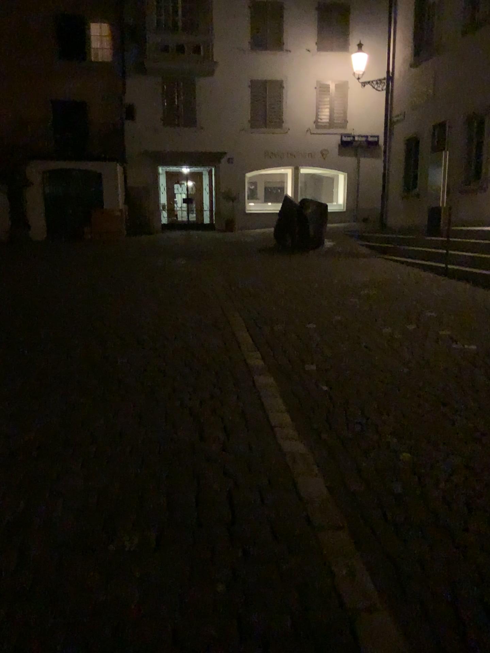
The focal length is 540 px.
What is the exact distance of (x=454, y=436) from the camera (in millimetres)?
2975

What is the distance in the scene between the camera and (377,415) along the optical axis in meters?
3.27

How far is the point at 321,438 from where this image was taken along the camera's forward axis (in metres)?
3.00

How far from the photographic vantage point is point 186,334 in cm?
498

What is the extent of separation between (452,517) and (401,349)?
2.32 metres

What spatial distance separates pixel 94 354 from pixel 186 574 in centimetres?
272

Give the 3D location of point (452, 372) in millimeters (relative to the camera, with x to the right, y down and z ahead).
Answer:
(1515, 388, 3949)

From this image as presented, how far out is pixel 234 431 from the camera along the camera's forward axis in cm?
308

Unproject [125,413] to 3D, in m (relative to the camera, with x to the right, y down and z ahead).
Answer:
(-0.72, 0.57, 3.27)

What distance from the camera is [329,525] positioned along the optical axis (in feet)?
7.34

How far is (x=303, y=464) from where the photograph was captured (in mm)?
2699

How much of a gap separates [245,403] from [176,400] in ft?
1.46

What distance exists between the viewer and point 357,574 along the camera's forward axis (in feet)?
6.32

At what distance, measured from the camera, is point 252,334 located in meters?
4.98

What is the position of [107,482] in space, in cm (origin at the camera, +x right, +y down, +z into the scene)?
(-63, 75, 249)

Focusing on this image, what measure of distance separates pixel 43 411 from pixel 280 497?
1628mm
